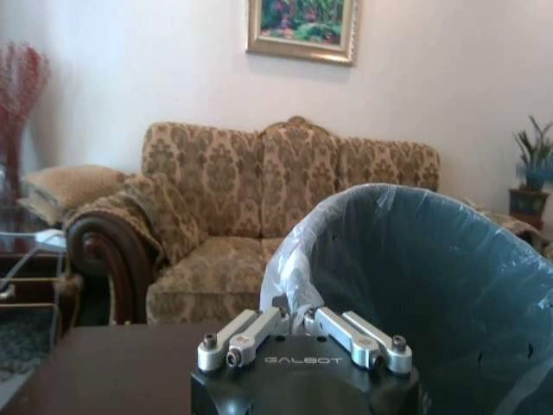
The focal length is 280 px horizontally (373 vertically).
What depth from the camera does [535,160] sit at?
7.445 ft

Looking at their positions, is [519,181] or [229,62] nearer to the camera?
[229,62]

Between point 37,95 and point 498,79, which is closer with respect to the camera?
point 37,95

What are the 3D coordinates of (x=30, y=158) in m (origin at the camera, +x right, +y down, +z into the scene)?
(-1.711, -0.253, 1.914)

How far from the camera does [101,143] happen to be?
1.969 m

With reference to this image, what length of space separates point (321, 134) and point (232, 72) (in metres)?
0.735

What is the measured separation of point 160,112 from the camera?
200.6cm

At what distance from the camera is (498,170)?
2.482 m

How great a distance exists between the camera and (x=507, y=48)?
92.27 inches

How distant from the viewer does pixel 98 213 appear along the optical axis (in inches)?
47.09

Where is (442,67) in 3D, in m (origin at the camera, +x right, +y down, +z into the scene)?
(1.324, -0.857, 2.282)

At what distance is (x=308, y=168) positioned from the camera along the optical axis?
190.9cm

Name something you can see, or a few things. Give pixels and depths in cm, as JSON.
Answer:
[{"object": "bin", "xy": [432, 285], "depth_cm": 29.1}, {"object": "liner", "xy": [289, 276], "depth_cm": 24.3}]

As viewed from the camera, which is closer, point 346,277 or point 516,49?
point 346,277

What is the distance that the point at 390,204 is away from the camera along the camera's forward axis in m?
0.300

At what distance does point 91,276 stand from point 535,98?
3.429 m

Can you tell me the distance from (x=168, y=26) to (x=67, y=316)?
1492 mm

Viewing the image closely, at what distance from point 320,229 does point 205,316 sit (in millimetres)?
1090
